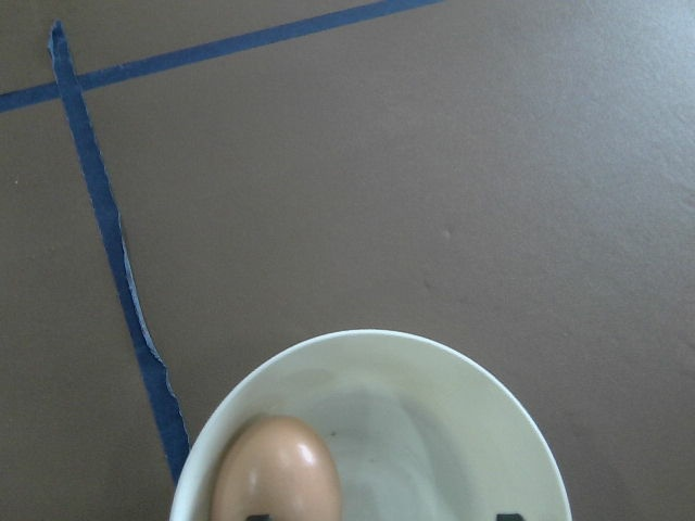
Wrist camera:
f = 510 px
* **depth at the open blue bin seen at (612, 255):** no open blue bin in view
